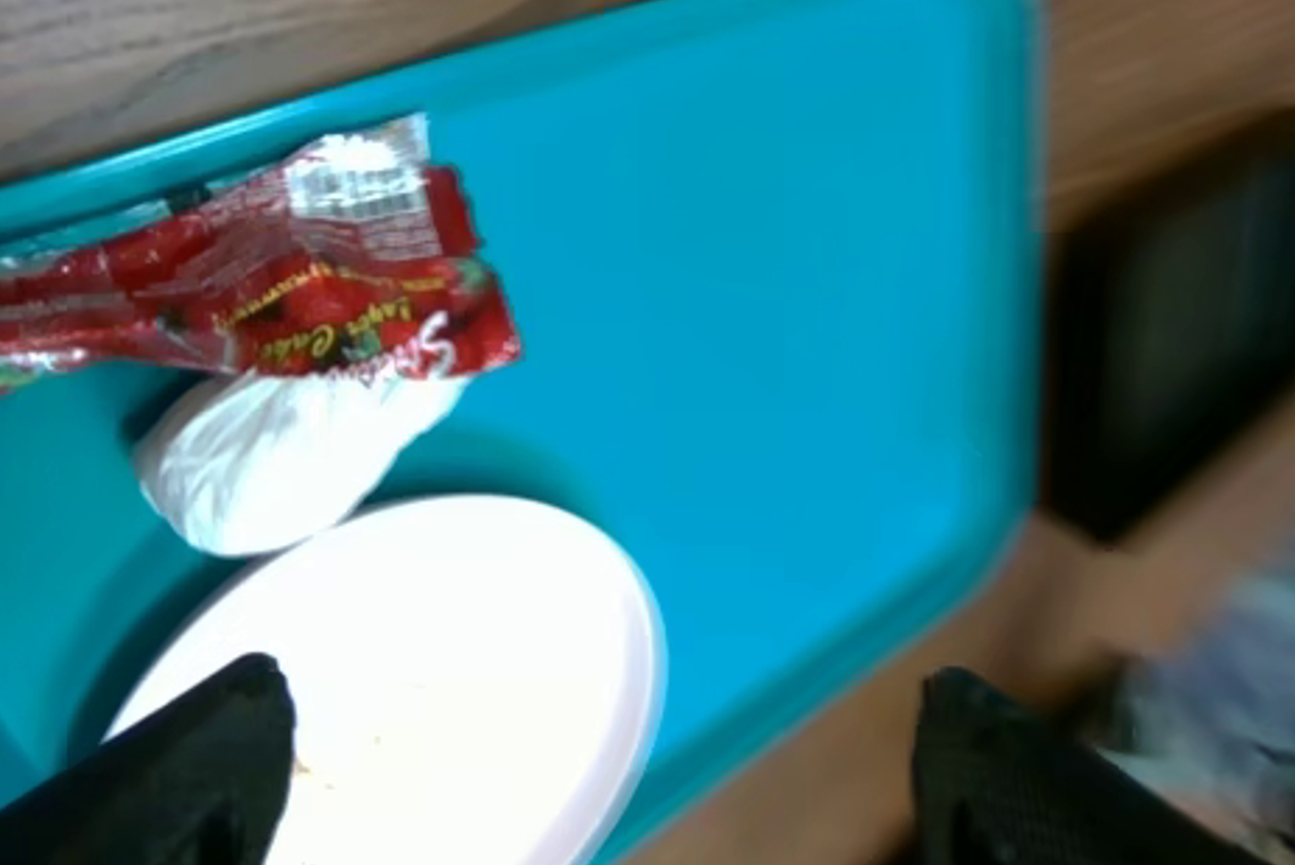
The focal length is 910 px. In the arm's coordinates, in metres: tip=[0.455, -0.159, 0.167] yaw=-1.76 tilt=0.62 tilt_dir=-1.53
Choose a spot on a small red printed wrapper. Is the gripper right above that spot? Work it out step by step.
Small red printed wrapper: pixel (314, 275)
Spot straight below the gripper: (258, 370)
Error right in the picture ≈ 0.016 m
Error up in the picture ≈ 0.018 m
Picture right, in the arm's axes = (cos(yaw), sin(yaw)) = (cos(-1.76), sin(-1.76)) = (-0.188, -0.982)
Picture up, in the arm's axes = (-sin(yaw), cos(yaw)) = (0.982, -0.188)
Move = error right × picture right + error up × picture up = 0.016 × (-0.188, -0.982) + 0.018 × (0.982, -0.188) = (0.015, -0.019) m
Goal = tip + move = (0.455, -0.159) + (0.015, -0.019) = (0.470, -0.178) m
Distance to move = √(0.015² + (-0.019)²) = 0.024 m
Lined up (within 0.02 m)? 0.024 ≥ 0.02, so no
